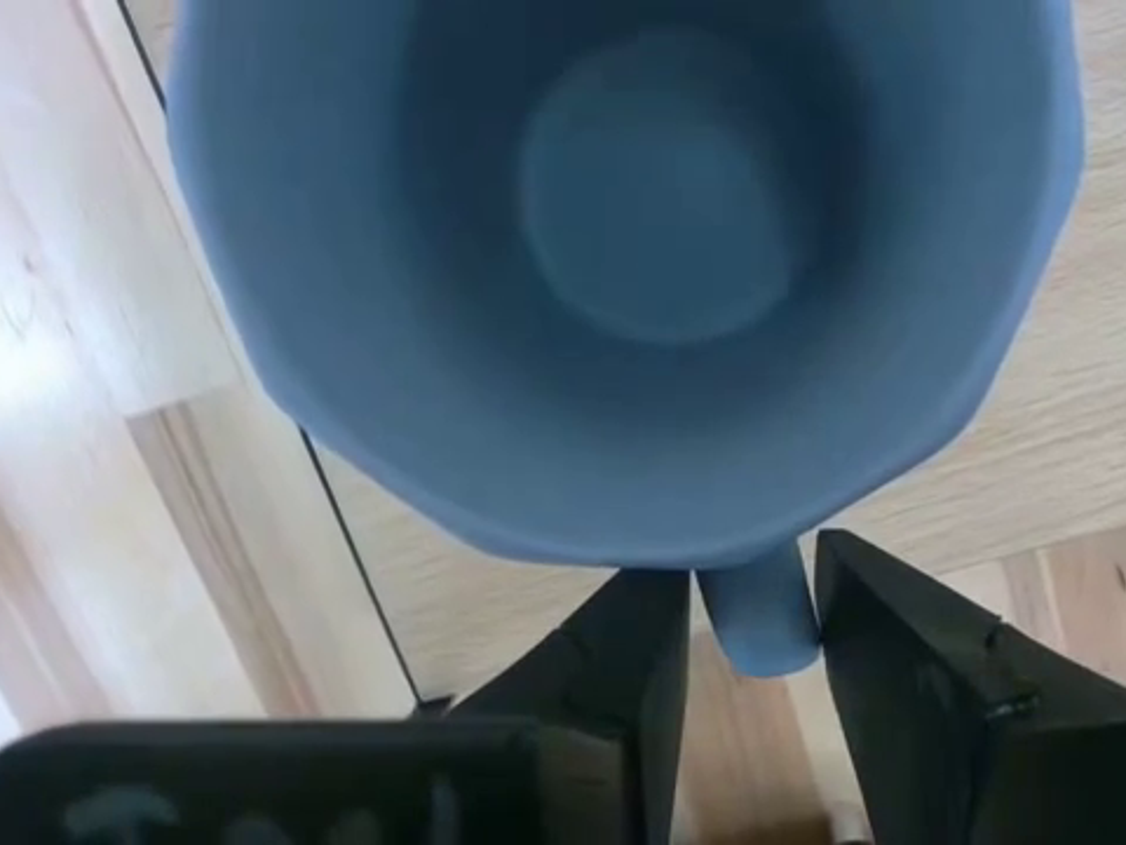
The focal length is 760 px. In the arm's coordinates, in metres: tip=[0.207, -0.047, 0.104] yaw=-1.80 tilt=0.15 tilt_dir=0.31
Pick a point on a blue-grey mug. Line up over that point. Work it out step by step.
Blue-grey mug: pixel (632, 238)
Going straight down, the gripper lands at: (751, 557)
Offset right in the image ≈ -0.024 m
Offset up in the image ≈ 0.045 m
Image right, in the arm's axes = (cos(yaw), sin(yaw)) = (cos(-1.80), sin(-1.80)) = (-0.227, -0.974)
Image up, in the arm's axes = (-sin(yaw), cos(yaw)) = (0.974, -0.227)
Move = offset right × image right + offset up × image up = -0.024 × (-0.227, -0.974) + 0.045 × (0.974, -0.227) = (0.049, 0.013) m
New position = tip + move = (0.207, -0.047) + (0.049, 0.013) = (0.256, -0.034) m
Length of the move = √(0.049² + 0.013²) = 0.051 m
Lined up before the move (within 0.02 m)? 0.051 ≥ 0.02, so no
